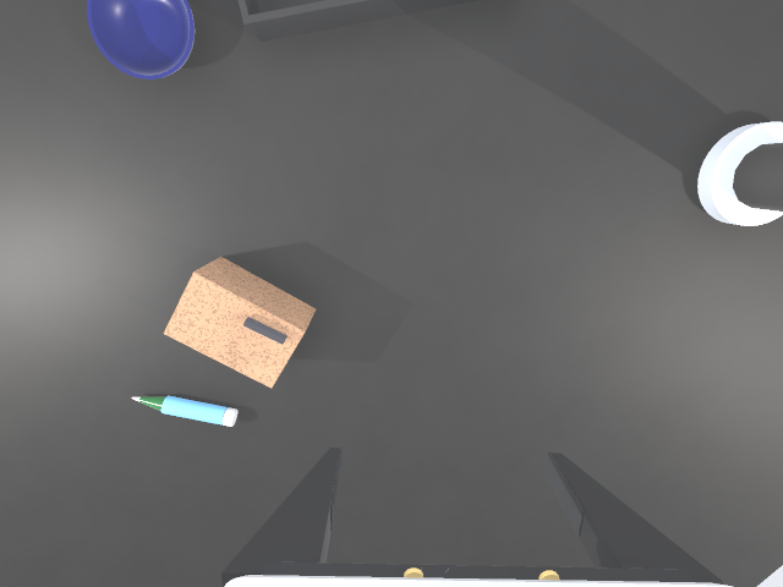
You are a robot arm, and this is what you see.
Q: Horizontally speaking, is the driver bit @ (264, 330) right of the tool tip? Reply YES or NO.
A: NO
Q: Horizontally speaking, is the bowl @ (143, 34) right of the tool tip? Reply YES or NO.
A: NO
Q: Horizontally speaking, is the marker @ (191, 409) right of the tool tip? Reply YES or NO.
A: NO
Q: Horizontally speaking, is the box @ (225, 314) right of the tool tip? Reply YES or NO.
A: NO
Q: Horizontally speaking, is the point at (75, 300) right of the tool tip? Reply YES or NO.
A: NO
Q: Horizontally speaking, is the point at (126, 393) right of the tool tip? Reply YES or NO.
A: NO
